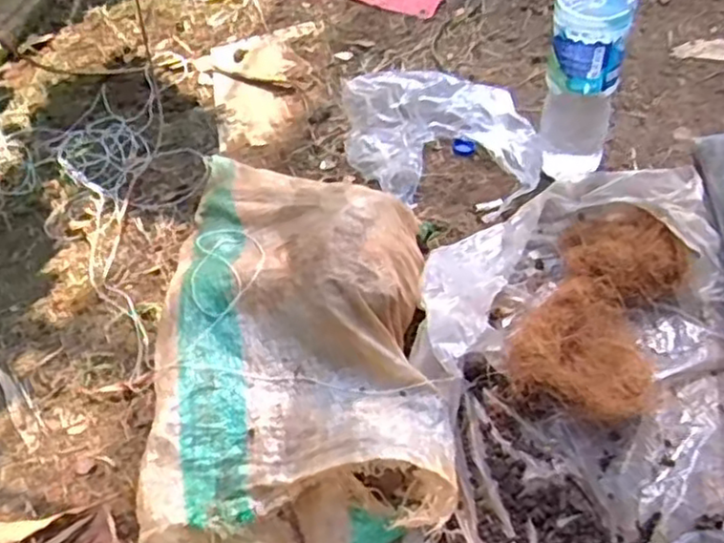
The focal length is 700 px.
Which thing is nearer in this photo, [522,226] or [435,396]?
[435,396]

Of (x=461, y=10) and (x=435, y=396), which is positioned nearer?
(x=435, y=396)

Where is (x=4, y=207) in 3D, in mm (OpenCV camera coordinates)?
(-491, -88, 953)

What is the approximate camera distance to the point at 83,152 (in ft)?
3.26

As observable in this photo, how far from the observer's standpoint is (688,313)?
79.8 centimetres

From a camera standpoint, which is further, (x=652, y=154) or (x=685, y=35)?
(x=685, y=35)

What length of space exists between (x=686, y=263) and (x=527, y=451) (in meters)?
0.28

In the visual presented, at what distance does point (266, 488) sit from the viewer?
64.2cm

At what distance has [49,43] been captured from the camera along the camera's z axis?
1.17 metres

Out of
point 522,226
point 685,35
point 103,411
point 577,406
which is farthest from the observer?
point 685,35

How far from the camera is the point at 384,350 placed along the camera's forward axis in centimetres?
69.7

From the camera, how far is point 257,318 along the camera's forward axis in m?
0.74

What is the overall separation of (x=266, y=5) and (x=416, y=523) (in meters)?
0.92

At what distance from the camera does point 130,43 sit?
3.816ft

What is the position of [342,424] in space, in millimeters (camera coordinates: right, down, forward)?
(-18, 142, 654)

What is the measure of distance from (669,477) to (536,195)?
1.259 ft

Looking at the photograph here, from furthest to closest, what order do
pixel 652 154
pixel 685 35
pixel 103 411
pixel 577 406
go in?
pixel 685 35 → pixel 652 154 → pixel 103 411 → pixel 577 406

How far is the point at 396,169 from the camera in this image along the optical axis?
914mm

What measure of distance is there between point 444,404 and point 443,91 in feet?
1.41

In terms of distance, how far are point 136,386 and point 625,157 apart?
0.70 m

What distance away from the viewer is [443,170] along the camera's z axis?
0.96m

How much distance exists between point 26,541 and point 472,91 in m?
0.73

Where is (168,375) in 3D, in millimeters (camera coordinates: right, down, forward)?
(-195, 105, 706)
